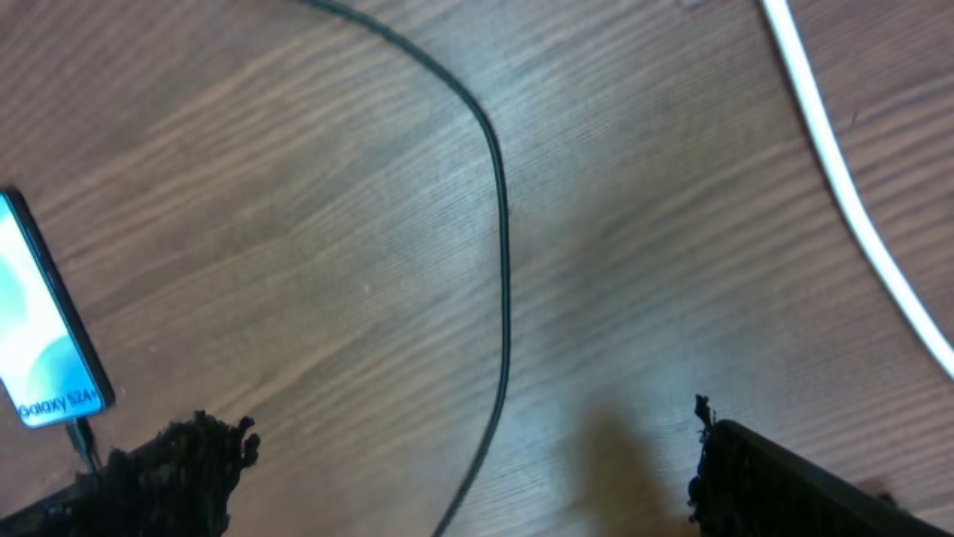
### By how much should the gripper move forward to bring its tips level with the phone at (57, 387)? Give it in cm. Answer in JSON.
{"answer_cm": 19.1}

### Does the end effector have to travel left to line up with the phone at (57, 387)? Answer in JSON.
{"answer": true}

